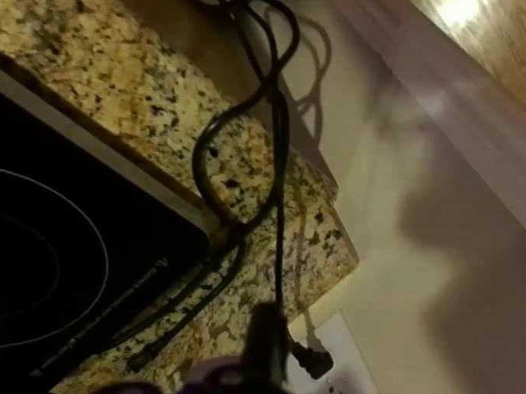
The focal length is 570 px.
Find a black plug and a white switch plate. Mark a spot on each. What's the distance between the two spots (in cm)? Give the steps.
Black plug: pixel (314, 360), depth ~ 52.2 cm
White switch plate: pixel (345, 387), depth ~ 51.1 cm
Offset in the image plane ~ 3.6 cm
Depth offset = 52.2 - 51.1 = 1.1 cm
Total distance = sqrt(offset in the image plane**2 + depth offset**2) = sqrt(3.6**2 + 1.1**2) = 3.8 cm
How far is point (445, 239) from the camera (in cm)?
50.8
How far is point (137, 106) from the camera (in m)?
0.49
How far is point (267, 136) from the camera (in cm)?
55.7
